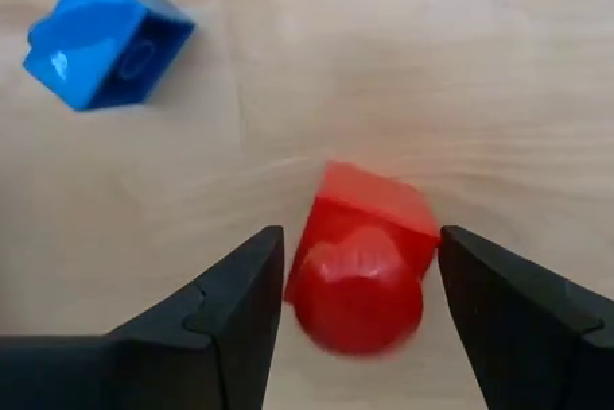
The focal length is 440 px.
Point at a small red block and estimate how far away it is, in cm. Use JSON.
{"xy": [361, 260], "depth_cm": 9.0}
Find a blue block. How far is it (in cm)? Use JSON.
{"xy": [105, 34], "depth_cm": 10.8}
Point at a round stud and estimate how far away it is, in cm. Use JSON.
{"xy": [354, 309], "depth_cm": 9.0}
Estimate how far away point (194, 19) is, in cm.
13.5
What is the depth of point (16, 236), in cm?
16.2
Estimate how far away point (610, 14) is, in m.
0.120
